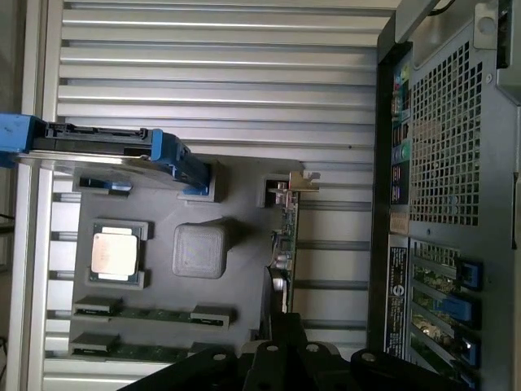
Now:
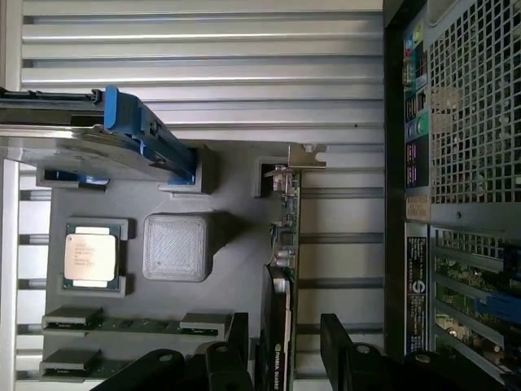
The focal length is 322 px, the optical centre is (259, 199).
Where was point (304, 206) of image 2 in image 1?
[302, 216]
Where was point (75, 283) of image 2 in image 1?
[100, 276]
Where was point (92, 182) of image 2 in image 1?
[117, 189]
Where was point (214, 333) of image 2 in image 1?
[220, 324]
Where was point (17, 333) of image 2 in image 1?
[46, 318]
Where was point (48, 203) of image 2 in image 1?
[77, 204]
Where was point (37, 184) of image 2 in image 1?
[73, 190]
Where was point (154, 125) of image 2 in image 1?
[183, 152]
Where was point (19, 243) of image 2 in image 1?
[51, 239]
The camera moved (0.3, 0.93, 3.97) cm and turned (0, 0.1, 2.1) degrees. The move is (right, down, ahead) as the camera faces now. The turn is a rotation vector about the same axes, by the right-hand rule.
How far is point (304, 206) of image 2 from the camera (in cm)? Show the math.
Match in image 1: (302, 216)
Lens distortion: small
Without the rotation = (302, 216) rotated by (0, -0.1, -2.1) degrees = (302, 214)
Parallax in y = 214 - 206 = 8 px, too small to triangulate
Estimated depth ≈ 28.1 cm
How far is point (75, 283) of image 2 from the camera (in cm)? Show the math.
Match in image 1: (100, 276)
Lens distortion: small
Without the rotation = (100, 276) rotated by (0, -0.1, -2.1) degrees = (102, 282)
Parallax in x = 102 - 75 = 27 px
Pixels from centre = 102 - 259 = -157 px
Depth = (focal length × move right - pixels from centre × move ahead) / parallax = (322 × 0.3 - (-157) × 3.97) / 27 = (96.6 - (-623.29)) / 27 = 719.89 / 27 = 26.7 cm
